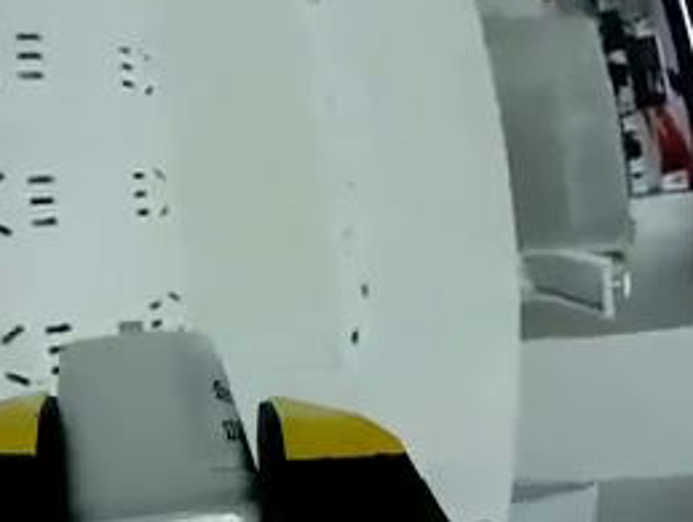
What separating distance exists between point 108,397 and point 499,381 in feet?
2.484

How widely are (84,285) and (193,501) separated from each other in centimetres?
9.5

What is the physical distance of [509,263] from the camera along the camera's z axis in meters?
0.871

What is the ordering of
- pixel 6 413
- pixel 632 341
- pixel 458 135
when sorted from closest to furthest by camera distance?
pixel 6 413
pixel 458 135
pixel 632 341

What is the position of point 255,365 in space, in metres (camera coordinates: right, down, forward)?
(-0.043, 0.053, 0.280)

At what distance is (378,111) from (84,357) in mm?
358

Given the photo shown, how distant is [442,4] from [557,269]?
44.58 inches

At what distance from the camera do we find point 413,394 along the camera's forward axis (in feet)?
1.570

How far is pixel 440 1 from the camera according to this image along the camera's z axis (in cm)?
65.6

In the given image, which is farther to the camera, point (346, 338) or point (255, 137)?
point (346, 338)

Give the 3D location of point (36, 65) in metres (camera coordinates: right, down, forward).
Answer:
(-0.091, -0.058, 0.142)

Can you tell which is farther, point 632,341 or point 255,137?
point 632,341

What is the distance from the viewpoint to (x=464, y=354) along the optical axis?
0.619m

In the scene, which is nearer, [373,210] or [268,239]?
[268,239]

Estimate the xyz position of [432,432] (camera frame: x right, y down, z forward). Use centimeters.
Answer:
(9.0, 16.4, 52.8)

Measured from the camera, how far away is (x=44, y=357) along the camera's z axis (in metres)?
0.145

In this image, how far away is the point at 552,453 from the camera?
7.527ft

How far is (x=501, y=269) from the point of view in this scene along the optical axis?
0.809 metres

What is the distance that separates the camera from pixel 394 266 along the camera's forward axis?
442 mm

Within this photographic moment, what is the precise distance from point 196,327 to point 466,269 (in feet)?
1.446

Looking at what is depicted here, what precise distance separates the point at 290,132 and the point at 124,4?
14.9 centimetres

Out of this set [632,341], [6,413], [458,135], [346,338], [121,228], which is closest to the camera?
[6,413]

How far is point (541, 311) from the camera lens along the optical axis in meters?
2.540
